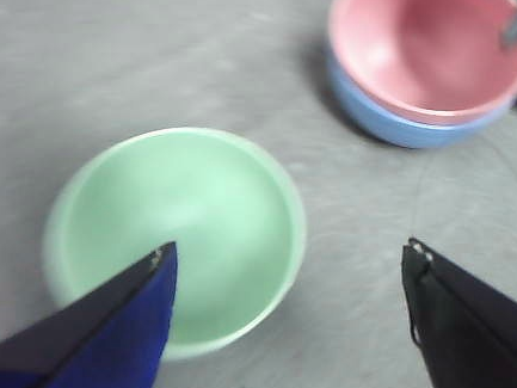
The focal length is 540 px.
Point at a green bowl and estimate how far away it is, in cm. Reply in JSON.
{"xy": [202, 189], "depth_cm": 39.8}
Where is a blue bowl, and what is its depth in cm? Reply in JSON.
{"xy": [398, 130], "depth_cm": 40.9}
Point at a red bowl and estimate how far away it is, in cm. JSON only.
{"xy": [414, 25], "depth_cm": 49.2}
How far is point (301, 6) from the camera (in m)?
0.551
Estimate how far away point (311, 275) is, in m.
0.404
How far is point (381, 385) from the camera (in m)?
0.367
